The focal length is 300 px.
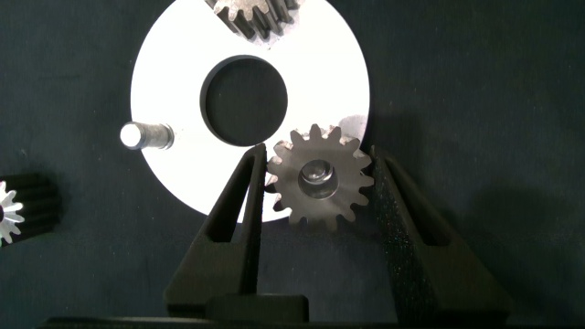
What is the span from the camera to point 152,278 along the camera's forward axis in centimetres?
18.6

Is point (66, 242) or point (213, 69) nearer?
point (213, 69)

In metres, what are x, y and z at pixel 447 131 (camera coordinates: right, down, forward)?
(0.083, -0.018, 0.158)

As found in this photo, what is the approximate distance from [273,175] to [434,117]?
0.098 m

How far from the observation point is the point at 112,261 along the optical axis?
18.9 cm

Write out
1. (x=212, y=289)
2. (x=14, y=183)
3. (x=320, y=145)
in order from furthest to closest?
(x=14, y=183)
(x=320, y=145)
(x=212, y=289)

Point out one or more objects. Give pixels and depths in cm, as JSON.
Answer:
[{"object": "pin", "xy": [157, 136], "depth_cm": 15.8}, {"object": "gear", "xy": [320, 178], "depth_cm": 12.5}, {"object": "white disc", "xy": [174, 68], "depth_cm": 16.9}]

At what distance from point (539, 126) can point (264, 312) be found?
17.0 centimetres

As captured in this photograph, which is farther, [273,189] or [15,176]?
[15,176]

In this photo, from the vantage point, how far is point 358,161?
4.38 inches

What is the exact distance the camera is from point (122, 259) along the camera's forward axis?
188mm

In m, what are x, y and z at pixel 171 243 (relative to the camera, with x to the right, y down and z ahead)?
(-0.075, 0.049, 0.183)

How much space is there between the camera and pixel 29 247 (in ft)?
0.649

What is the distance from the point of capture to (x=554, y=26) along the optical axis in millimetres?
149

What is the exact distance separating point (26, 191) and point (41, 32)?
10.0 cm

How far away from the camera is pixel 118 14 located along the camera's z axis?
6.98 inches

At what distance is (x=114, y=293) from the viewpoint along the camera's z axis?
0.626ft

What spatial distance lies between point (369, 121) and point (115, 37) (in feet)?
0.524
